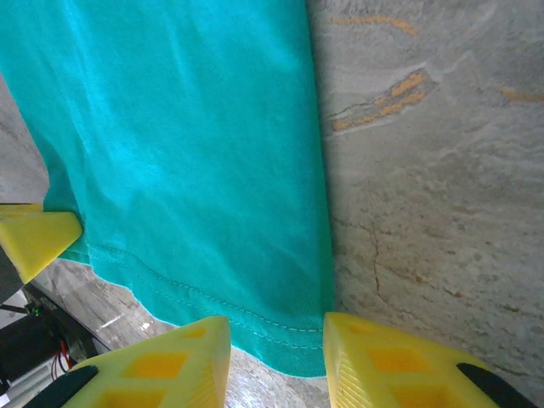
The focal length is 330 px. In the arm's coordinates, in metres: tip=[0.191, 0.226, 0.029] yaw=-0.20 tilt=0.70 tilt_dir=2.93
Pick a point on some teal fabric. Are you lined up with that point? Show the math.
Teal fabric: at (168, 112)
Spot straight below the gripper: (300, 307)
Offset right in the picture: about -0.052 m
Offset up in the picture: about 0.055 m
Picture right, in the arm's axes = (cos(yaw), sin(yaw)) = (cos(-0.20), sin(-0.20)) = (0.980, -0.199)
Picture up, in the arm's axes = (-sin(yaw), cos(yaw)) = (0.199, 0.980)
Move = offset right * picture right + offset up * picture up = -0.052 * (0.980, -0.199) + 0.055 * (0.199, 0.980) = (-0.040, 0.064) m
Target = tip + move = (0.191, 0.226) + (-0.040, 0.064) = (0.151, 0.290) m
Distance to move = sqrt((-0.040)^2 + 0.064^2) = 0.075 m
Lined up (within 0.02 m)? 0.075 >= 0.02, so no
